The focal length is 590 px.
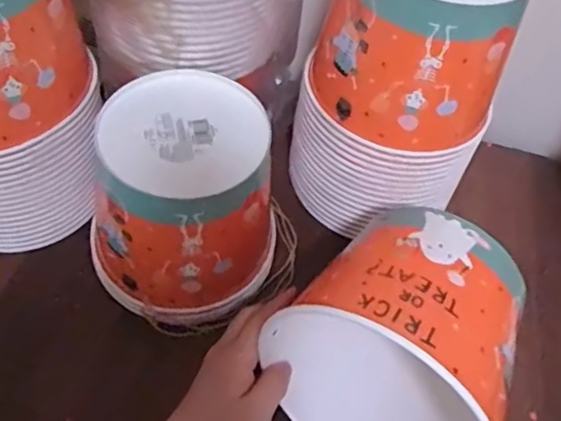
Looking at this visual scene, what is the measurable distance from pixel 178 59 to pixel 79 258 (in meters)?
0.200

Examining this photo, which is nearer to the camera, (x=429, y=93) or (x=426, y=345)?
(x=426, y=345)

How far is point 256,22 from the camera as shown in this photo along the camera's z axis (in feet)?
1.525

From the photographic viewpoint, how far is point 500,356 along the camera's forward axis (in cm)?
38.9

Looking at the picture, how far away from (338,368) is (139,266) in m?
0.164

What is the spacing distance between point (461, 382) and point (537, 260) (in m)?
0.290

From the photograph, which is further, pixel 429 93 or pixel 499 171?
pixel 499 171

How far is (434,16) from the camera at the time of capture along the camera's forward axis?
0.387m

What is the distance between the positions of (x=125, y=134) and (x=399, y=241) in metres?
0.211

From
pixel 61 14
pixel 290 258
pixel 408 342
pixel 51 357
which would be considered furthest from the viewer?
pixel 290 258

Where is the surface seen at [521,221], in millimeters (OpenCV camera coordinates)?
(242, 7, 624)

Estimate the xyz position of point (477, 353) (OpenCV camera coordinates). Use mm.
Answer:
(115, 81, 374)

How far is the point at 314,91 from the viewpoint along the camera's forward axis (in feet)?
1.666

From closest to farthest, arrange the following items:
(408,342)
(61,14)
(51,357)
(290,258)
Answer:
(408,342) → (61,14) → (51,357) → (290,258)

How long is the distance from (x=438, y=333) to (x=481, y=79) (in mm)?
191

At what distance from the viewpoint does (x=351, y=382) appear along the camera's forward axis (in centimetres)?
45.5

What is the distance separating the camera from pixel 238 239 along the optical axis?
0.450m

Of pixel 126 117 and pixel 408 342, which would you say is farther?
pixel 126 117

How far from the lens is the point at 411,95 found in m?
0.433

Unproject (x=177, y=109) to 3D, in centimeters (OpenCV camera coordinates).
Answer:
(-8.1, -8.0, 45.2)

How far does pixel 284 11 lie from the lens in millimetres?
500

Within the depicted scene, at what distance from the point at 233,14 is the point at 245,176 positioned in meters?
0.130

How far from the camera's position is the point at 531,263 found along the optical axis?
598mm
